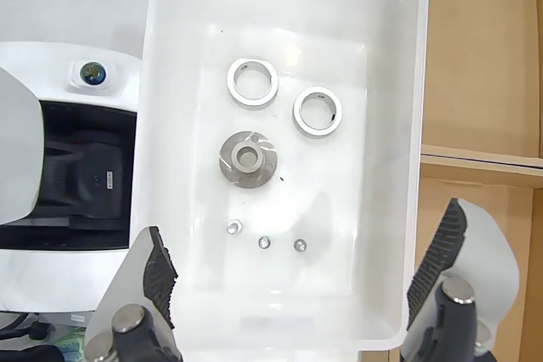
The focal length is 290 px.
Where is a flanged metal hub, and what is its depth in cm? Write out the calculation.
Position in the image: (249, 158)
Edge pixels: (219, 160), (277, 160)
Size in pixels = 277 - 219 = 58 px
Actual size ≈ 5.5 cm
Distance = focal length × actual size / size in pixels = 290 × 5.5 / 58 = 27.5 cm
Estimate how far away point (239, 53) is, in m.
0.29
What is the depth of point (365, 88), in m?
0.30
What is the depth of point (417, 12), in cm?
22.0
